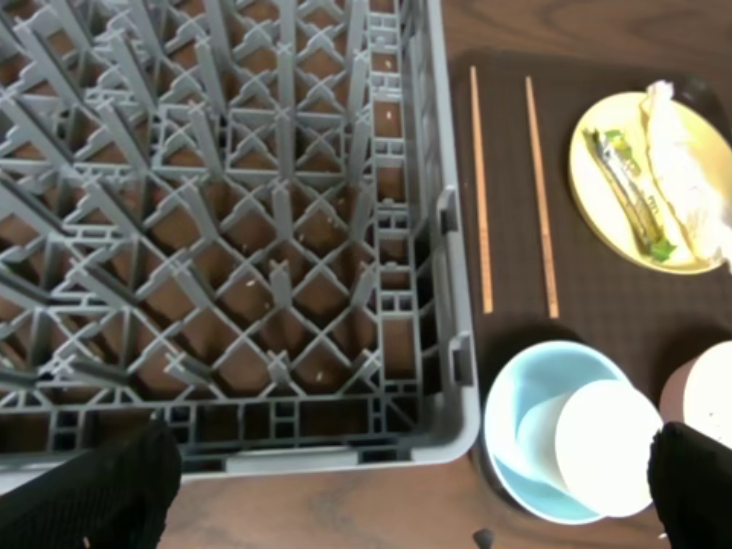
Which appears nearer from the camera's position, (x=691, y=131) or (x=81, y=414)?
(x=81, y=414)

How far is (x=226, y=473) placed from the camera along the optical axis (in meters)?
0.249

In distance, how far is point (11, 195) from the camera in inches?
11.99

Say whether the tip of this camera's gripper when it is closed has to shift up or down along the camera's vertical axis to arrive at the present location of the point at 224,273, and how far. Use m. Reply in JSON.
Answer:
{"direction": "up", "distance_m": 0.034}

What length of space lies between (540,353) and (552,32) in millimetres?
349

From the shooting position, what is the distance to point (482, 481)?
0.357 metres

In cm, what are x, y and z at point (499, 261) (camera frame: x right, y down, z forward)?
(11.2, -1.1, 40.7)

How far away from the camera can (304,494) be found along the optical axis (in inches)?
13.51

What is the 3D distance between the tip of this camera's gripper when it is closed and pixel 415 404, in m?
0.267

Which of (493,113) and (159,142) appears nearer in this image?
(159,142)

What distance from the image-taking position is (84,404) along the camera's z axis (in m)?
0.332

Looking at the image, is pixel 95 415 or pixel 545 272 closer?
pixel 95 415

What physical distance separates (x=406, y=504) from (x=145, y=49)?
39.9 cm

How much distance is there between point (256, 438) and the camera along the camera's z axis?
33.6 centimetres

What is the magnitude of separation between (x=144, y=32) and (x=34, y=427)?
0.957 ft

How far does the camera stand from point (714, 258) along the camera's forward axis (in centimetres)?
41.8

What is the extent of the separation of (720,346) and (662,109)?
23.5 centimetres

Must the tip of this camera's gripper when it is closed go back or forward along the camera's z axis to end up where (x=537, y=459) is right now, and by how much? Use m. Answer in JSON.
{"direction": "forward", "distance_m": 0.216}

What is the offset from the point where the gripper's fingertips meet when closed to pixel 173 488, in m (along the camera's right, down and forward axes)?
(-0.046, 0.010, 0.009)

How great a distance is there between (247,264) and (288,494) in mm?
162

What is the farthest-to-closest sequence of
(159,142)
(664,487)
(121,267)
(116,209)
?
1. (159,142)
2. (121,267)
3. (116,209)
4. (664,487)

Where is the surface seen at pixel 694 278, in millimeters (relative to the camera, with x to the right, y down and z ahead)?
(299, 3, 424)

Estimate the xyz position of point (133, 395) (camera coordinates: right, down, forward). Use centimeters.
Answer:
(-15.0, 7.9, 33.4)

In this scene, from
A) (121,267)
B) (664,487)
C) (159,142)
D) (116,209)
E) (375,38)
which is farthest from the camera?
(375,38)

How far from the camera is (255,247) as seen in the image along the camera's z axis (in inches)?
15.18

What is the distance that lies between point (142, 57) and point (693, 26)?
56.7cm

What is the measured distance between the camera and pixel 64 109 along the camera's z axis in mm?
392
